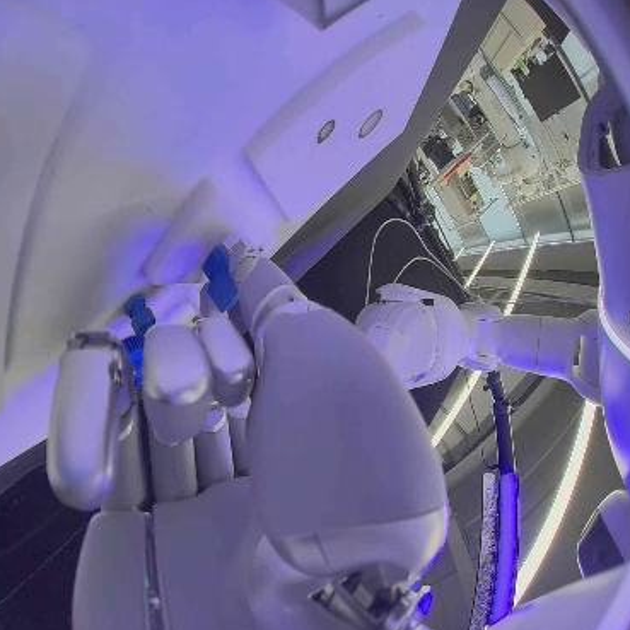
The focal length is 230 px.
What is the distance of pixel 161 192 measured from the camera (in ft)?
0.223

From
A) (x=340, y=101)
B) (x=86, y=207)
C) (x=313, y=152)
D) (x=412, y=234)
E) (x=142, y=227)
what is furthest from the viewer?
(x=412, y=234)

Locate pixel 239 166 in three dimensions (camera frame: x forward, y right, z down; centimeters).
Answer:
(9.4, -3.2, -5.5)

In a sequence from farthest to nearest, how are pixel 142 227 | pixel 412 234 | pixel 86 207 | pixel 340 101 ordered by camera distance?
pixel 412 234 → pixel 340 101 → pixel 142 227 → pixel 86 207

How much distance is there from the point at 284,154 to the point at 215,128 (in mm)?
39

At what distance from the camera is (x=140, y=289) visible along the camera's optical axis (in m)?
0.099

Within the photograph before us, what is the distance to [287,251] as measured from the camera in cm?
29.8

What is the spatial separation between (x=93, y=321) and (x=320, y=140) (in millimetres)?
141

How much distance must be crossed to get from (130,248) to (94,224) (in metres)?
0.024

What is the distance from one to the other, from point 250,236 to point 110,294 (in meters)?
0.091

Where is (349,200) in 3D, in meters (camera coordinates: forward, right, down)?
(0.325, 0.053, -0.133)

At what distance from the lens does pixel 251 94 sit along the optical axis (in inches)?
2.61

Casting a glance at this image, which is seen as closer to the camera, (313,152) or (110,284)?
(110,284)

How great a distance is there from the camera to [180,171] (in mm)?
69

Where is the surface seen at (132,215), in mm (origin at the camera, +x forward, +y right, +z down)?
(63, -64, -31)

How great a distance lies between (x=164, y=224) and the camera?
8.2 cm

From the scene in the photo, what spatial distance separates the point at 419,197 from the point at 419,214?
0.043 metres

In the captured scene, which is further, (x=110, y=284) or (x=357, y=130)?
(x=357, y=130)

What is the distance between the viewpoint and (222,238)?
12.0cm

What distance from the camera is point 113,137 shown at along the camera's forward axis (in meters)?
0.038

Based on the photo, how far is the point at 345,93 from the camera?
9.2cm

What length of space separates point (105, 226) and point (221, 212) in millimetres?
54

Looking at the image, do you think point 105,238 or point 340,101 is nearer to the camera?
point 105,238
